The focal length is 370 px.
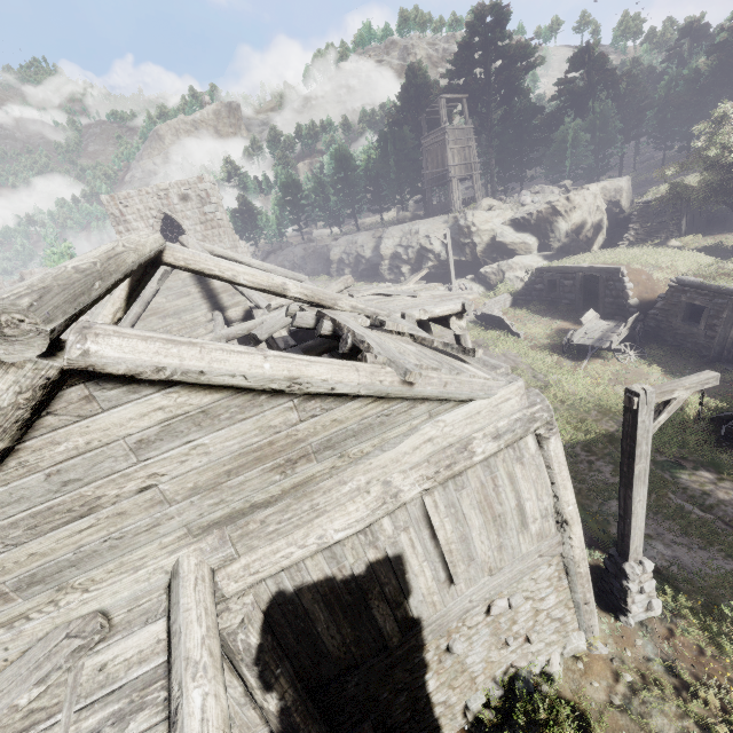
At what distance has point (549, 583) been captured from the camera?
6234mm

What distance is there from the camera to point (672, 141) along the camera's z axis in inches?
1521

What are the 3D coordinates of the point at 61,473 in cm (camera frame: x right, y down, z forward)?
(-264, 93, 317)

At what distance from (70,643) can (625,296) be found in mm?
20628

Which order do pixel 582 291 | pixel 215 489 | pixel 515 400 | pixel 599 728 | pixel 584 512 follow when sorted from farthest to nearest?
pixel 582 291 > pixel 584 512 > pixel 599 728 > pixel 515 400 > pixel 215 489

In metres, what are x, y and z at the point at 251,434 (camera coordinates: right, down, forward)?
(-1.18, 0.70, 3.74)

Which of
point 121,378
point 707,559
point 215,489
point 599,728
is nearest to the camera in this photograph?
point 121,378

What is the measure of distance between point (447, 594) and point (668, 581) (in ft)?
18.3

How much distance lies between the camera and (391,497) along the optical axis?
4.43 m

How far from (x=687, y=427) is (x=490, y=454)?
1025 centimetres

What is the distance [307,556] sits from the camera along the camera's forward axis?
4.31 meters

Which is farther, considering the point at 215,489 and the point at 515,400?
the point at 515,400

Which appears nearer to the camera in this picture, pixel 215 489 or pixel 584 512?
pixel 215 489

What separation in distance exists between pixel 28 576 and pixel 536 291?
77.8 feet

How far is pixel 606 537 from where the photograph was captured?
8.59 meters

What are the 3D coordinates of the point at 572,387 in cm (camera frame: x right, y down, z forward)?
(775, 80, 1381)

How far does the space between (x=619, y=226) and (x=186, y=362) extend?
36.3 metres

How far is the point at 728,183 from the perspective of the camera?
17734 millimetres

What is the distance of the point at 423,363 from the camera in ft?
15.0

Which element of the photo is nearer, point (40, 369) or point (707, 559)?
point (40, 369)

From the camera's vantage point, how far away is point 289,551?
13.8ft

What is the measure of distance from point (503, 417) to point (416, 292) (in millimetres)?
7438

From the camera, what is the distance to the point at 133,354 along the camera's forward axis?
114 inches
